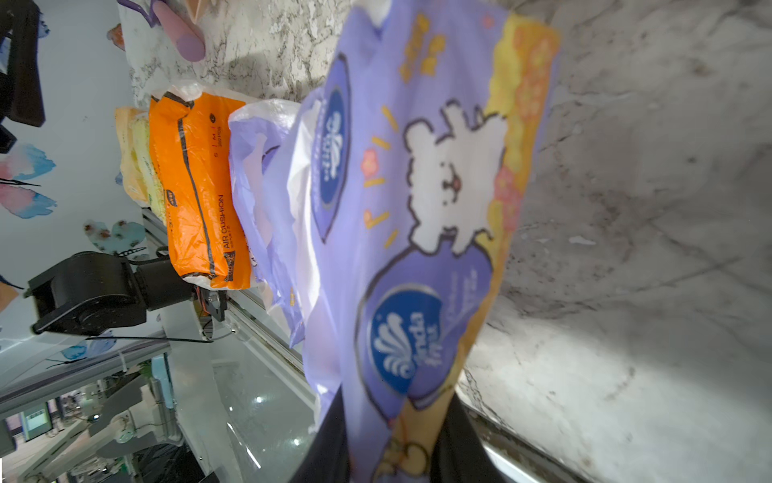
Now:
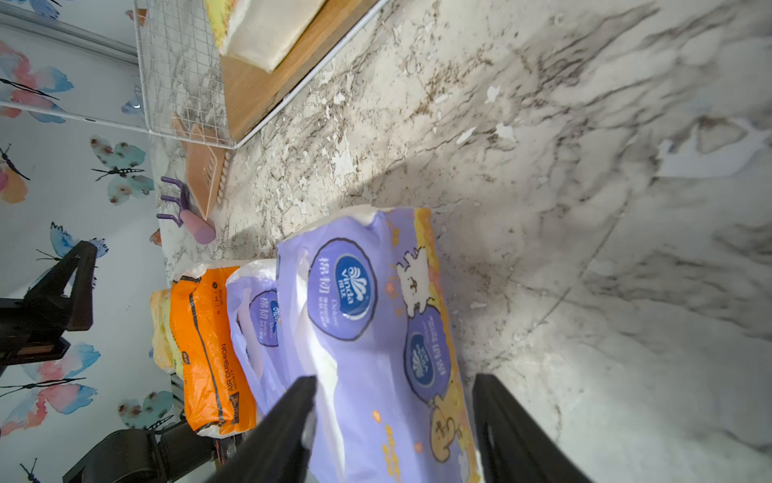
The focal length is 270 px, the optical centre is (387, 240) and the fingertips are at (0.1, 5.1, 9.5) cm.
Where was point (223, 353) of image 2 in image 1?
[220, 206]
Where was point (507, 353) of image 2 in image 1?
[595, 303]
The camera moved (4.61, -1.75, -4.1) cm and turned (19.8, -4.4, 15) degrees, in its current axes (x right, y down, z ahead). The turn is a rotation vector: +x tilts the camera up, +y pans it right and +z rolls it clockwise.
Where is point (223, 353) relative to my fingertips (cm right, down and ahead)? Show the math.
Same point in image 1: (220, 206)
Lens distortion: small
Without the rotation = (220, 206) rotated by (-19.8, 4.4, -15) degrees = (250, 341)
Shift in x = 250 - 223 = 27 px
Pixels from centre = 250 - 387 = -137 px
Depth = (focal length * move right - pixels from centre * move ahead) / shift = (270 * 4.61 - (-137) * (-4.1)) / 27 = (1244.7 - 561.7) / 27 = 683 / 27 = 25.3 cm
Right of the camera ≈ -15.4 cm
Down from the camera ≈ 10.0 cm
Offset = (right, down, depth) - fingertips = (-15.4, 10.0, 25.3) - (0.1, 5.1, 9.5) = (-15.5, 4.9, 15.8) cm
Is that point where the fingertips would close? no
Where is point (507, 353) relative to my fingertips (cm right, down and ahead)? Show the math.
Same point in image 1: (595, 303)
Lens distortion: small
Without the rotation = (595, 303) rotated by (-19.8, 4.4, -15) degrees = (684, 347)
Shift in x = 684 - 507 = 177 px
Pixels from centre = 684 - 387 = 297 px
Depth = (focal length * move right - pixels from centre * move ahead) / shift = (270 * 4.61 - 297 * (-4.1)) / 177 = (1244.7 - (-1217.7)) / 177 = 2462.4 / 177 = 13.9 cm
Right of the camera ≈ 6.2 cm
Down from the camera ≈ 5.4 cm
Offset = (right, down, depth) - fingertips = (6.2, 5.4, 13.9) - (0.1, 5.1, 9.5) = (6.1, 0.3, 4.4) cm
Is that point where the fingertips would close? no
